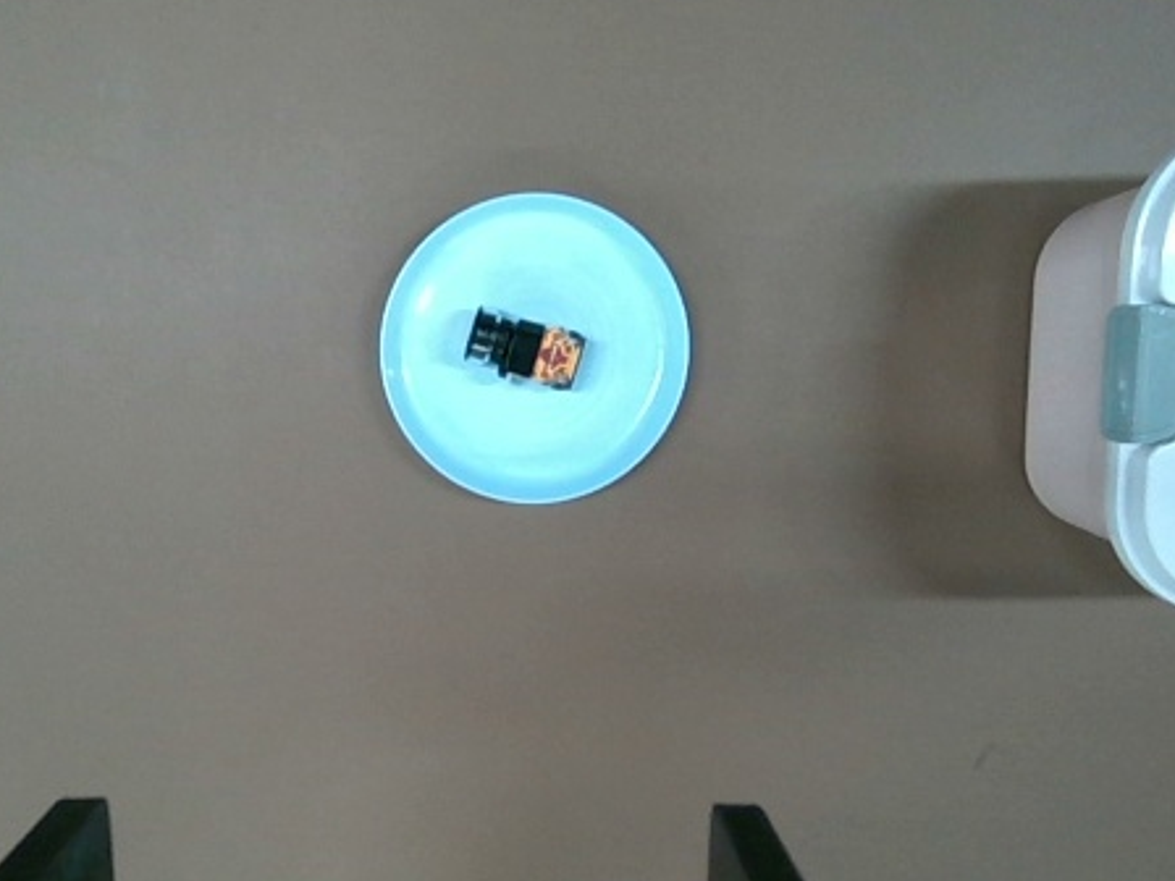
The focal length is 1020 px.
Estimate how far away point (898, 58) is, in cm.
60.3
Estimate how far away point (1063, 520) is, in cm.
61.0
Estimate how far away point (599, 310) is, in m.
0.620
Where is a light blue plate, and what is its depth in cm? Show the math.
Position in the image: (533, 255)
Opposite edges: (381, 348), (688, 348)
Size in the image = 688 - 381 = 307 px
Actual size ≈ 18.6 cm
Distance = focal length * actual size / size in the image = 1020 * 18.6 / 307 = 61.8 cm
